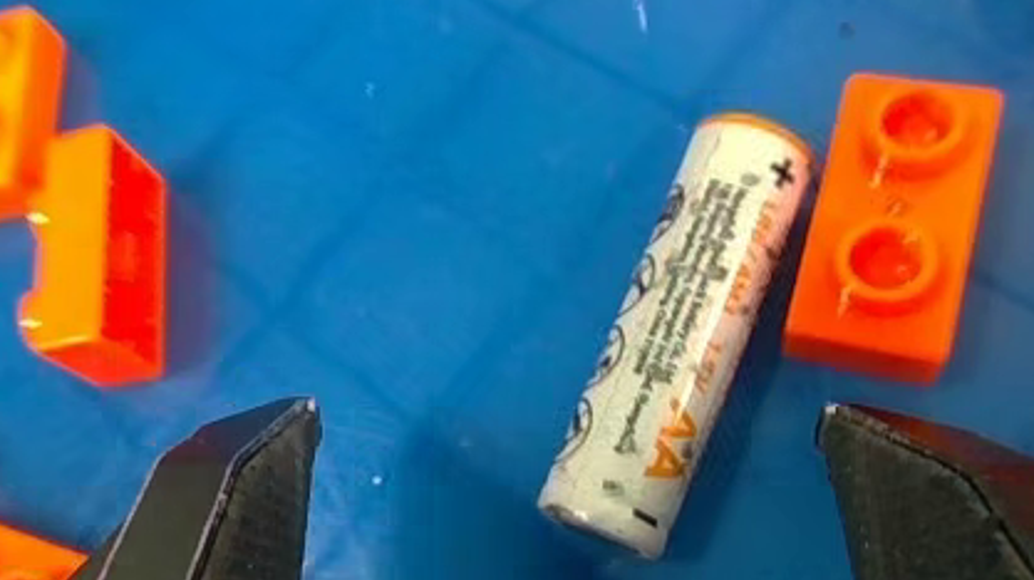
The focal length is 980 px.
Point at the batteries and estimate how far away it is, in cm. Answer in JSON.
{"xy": [685, 333], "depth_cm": 10.8}
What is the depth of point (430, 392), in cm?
12.8
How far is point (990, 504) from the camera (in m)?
0.072
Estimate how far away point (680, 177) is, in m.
0.118
